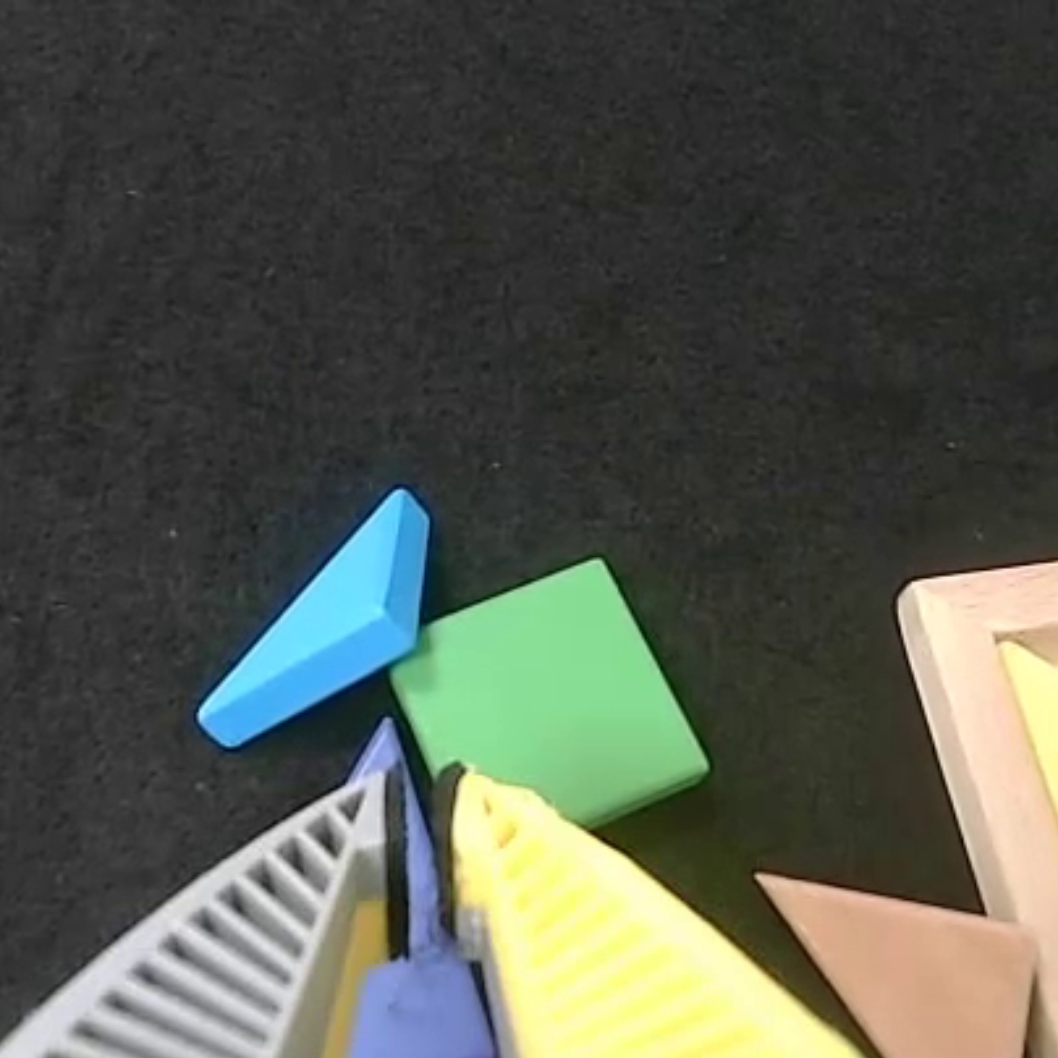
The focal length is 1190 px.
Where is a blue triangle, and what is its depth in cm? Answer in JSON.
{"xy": [323, 629], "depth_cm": 16.5}
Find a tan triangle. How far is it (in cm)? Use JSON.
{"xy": [912, 983], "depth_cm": 15.6}
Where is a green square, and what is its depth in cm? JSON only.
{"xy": [546, 687], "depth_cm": 16.8}
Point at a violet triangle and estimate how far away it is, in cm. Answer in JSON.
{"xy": [415, 1022], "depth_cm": 14.9}
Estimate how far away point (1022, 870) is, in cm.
16.2
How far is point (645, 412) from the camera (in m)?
0.198
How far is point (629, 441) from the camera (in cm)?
19.5
